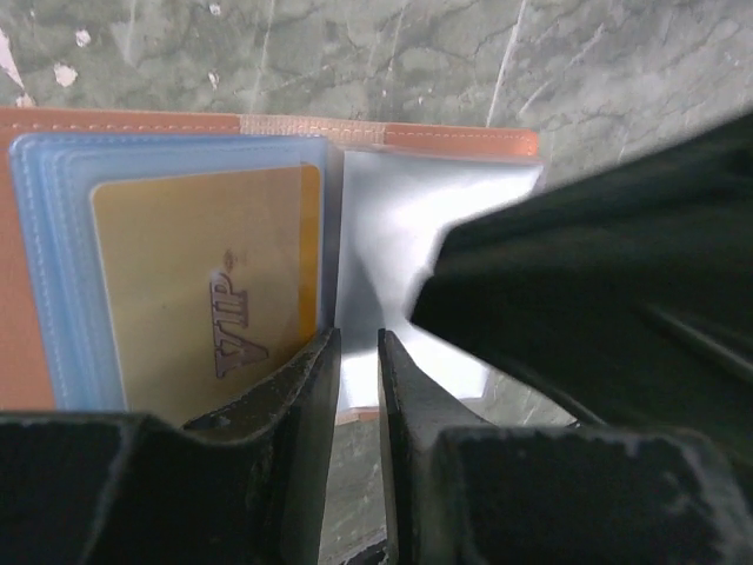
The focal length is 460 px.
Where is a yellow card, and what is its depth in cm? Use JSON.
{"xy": [210, 256], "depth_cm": 12.3}
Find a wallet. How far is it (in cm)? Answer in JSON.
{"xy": [179, 247], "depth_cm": 11.8}
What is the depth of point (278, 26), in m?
0.114
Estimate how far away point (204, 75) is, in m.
0.110
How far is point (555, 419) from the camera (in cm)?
24.5
